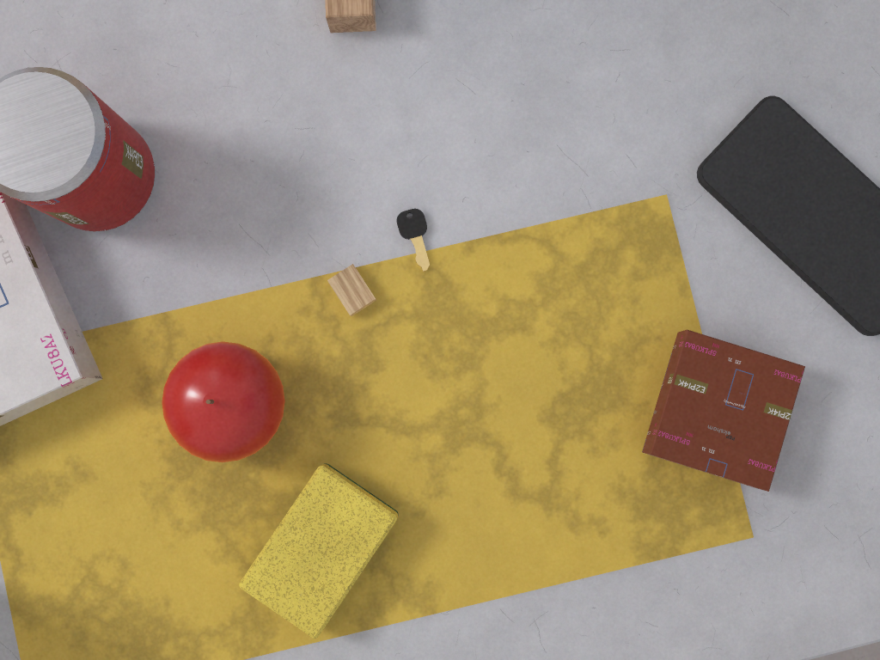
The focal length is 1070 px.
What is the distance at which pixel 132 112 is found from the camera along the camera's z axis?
27.04 inches

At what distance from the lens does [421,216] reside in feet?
2.223

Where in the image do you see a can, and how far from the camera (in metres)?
(70,151), 0.574 metres

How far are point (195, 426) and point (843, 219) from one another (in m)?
0.418

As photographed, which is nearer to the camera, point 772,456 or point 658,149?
point 772,456

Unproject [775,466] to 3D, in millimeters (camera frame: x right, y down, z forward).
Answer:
(202, 82, 643)

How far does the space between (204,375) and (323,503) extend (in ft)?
0.348

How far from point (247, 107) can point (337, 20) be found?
81 mm

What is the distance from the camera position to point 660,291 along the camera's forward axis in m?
0.678

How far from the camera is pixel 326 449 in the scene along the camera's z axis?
671mm

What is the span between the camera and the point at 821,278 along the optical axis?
67.1 cm

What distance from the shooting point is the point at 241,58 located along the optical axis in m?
0.689

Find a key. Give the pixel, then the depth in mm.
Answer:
[414,234], 677 mm

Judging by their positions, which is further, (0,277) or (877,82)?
(877,82)

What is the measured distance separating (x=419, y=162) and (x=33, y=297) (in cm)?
25.0

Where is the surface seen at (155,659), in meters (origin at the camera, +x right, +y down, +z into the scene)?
(-0.177, 0.205, 0.662)

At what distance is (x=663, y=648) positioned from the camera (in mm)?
663

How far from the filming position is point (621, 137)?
685mm
